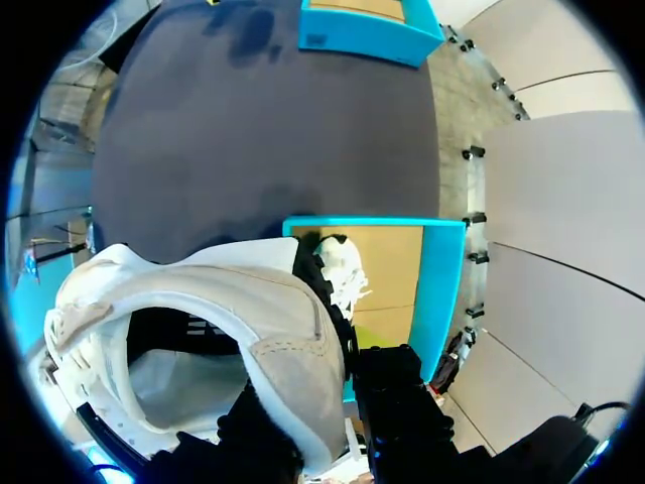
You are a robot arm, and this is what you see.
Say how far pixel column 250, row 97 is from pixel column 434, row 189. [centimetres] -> Looks like 46.3 centimetres.
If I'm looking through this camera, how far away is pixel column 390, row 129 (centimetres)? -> Around 40.2 centimetres.
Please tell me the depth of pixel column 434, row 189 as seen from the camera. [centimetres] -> Looks like 44.8 centimetres.
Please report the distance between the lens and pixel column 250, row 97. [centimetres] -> The camera is 33.8 centimetres from pixel column 250, row 97.
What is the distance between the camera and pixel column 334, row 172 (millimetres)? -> I'd estimate 405 millimetres.
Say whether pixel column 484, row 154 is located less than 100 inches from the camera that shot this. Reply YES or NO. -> YES
